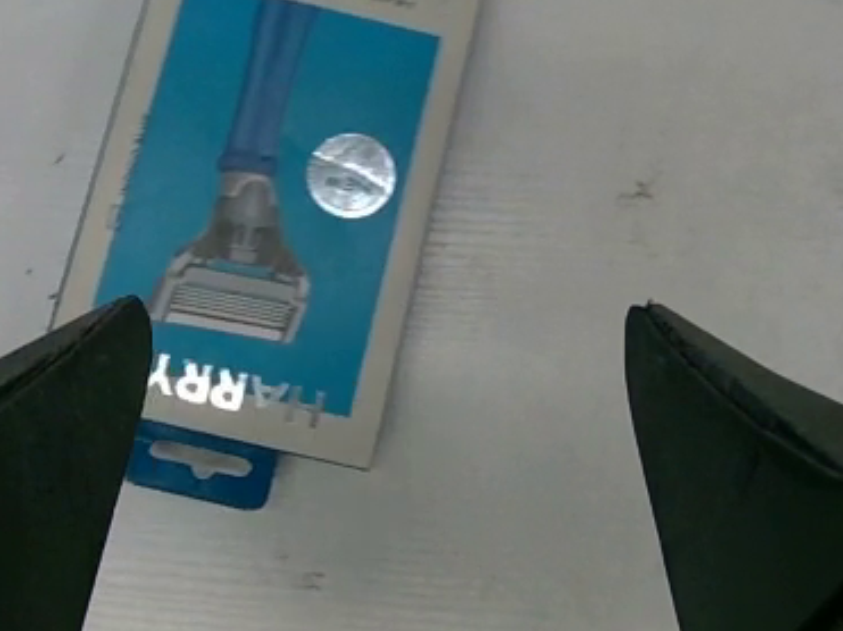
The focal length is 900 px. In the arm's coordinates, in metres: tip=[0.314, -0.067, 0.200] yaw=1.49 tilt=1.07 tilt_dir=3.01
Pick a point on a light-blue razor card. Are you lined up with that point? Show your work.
Light-blue razor card: at (278, 171)
Spot straight below the gripper: (369, 344)
Offset right in the picture ~ -0.032 m
Offset up in the picture ~ 0.057 m
Picture right, in the arm's axes = (cos(yaw), sin(yaw)) = (cos(1.49), sin(1.49)) = (0.081, 0.997)
Picture up, in the arm's axes = (-sin(yaw), cos(yaw)) = (-0.997, 0.081)
Move = offset right * picture right + offset up * picture up = -0.032 * (0.081, 0.997) + 0.057 * (-0.997, 0.081) = (-0.059, -0.027) m
Target = tip + move = (0.314, -0.067) + (-0.059, -0.027) = (0.255, -0.094) m
Length of the move = sqrt((-0.059)**2 + (-0.027)**2) = 0.065 m
Lined up (within 0.02 m)? 0.065 >= 0.02, so no
